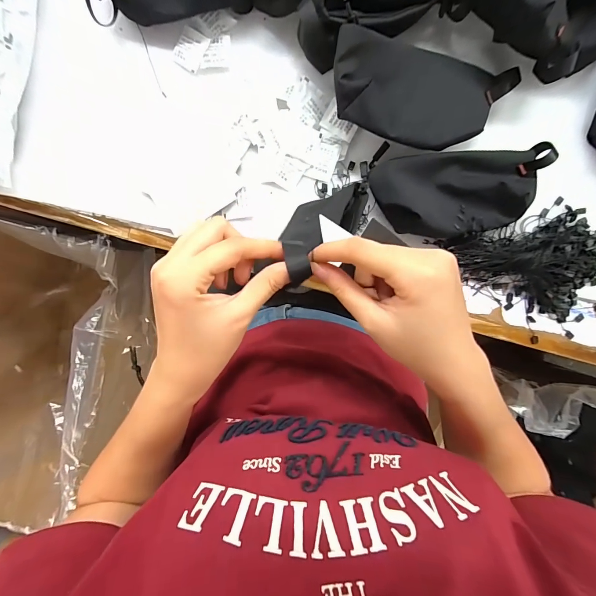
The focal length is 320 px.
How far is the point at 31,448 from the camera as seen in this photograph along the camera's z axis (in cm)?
74.5

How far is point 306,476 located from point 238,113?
39.3 centimetres

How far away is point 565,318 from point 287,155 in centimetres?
40.7

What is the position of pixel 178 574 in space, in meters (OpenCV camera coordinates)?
(-0.062, 0.144, 0.165)

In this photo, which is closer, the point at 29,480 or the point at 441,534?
the point at 441,534

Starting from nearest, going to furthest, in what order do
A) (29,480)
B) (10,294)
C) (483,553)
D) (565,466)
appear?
(483,553), (29,480), (10,294), (565,466)

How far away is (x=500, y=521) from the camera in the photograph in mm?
217

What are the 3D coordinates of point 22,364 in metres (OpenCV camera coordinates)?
(-0.787, 0.190, 0.905)

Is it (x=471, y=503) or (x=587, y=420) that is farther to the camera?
(x=587, y=420)

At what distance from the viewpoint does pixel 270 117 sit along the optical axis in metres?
0.379

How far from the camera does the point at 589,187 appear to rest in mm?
390

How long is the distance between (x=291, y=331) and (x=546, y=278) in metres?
0.315

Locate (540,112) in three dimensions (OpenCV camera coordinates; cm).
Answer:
(29.1, -22.2, 38.0)

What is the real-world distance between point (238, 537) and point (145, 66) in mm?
495

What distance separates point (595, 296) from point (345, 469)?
1.471 ft

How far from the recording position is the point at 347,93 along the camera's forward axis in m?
0.327

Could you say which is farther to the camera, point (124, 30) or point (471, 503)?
point (124, 30)

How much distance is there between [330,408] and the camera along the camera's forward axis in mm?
278

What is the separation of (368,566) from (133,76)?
1.737 feet

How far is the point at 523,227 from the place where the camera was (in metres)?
0.390

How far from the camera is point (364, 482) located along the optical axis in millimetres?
211

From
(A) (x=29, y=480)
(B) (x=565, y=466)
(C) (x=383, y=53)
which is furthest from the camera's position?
(B) (x=565, y=466)

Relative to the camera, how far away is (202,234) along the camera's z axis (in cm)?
20.3
